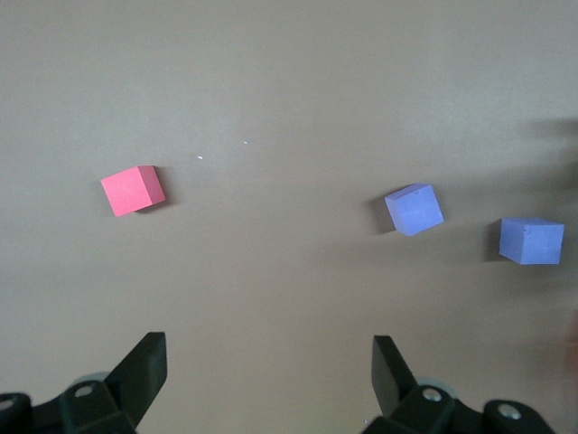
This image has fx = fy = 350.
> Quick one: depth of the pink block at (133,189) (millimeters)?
About 513 mm from the camera.
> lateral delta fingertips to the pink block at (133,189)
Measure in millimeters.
224 mm to the left, more or less.
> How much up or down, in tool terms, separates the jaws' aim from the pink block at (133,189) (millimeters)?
The pink block at (133,189) is 78 mm up.
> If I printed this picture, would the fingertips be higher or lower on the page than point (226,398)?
The fingertips are higher in the picture.
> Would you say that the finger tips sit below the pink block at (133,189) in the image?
Yes.
